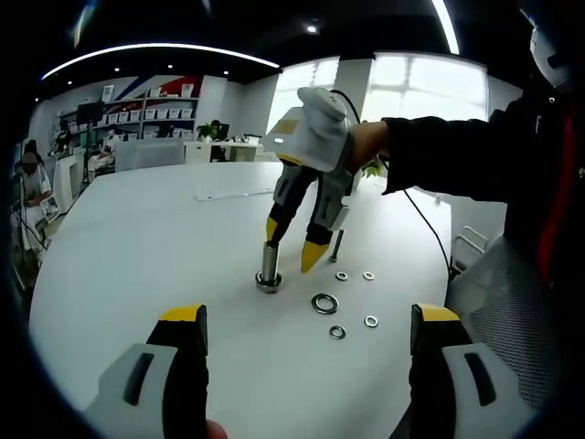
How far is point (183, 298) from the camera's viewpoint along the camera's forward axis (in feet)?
0.627

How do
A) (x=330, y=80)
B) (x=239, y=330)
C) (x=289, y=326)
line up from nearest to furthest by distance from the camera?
1. (x=239, y=330)
2. (x=289, y=326)
3. (x=330, y=80)

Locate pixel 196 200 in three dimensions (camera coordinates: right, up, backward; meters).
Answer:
(-0.293, 0.063, -0.469)

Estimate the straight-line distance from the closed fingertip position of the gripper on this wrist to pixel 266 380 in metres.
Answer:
0.093

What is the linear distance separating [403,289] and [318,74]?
12.608 ft

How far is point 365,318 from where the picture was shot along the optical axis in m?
0.221

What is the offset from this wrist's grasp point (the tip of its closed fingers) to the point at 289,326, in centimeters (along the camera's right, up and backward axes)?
(-1.9, -5.7, -8.1)

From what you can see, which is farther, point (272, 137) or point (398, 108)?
point (398, 108)

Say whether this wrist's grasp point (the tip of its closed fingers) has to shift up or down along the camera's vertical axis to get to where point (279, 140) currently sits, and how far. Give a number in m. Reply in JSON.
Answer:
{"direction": "up", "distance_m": 0.134}

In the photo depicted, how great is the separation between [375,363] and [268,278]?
0.540 feet

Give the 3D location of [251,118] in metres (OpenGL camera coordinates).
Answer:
(-1.324, 2.705, -4.331)

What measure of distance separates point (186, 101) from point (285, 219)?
17.222 ft

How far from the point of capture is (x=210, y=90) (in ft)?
12.321

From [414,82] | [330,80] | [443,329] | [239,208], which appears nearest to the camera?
[443,329]

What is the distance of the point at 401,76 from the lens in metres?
1.836

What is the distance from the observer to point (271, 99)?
3769 millimetres

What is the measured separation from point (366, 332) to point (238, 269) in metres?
0.198

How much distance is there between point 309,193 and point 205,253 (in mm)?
494

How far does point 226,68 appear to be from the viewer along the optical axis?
358.0 centimetres

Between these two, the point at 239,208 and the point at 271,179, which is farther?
the point at 271,179

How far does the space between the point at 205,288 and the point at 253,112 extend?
5.115m

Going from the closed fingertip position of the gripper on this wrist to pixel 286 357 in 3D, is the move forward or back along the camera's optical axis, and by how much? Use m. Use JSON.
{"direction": "forward", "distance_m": 0.043}

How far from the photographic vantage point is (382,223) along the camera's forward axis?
574 millimetres

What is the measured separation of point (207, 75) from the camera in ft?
11.354

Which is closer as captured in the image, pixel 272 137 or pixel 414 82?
pixel 272 137

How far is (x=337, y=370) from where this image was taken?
151 millimetres

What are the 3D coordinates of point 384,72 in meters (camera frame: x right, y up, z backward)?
(1.179, 2.197, -1.995)
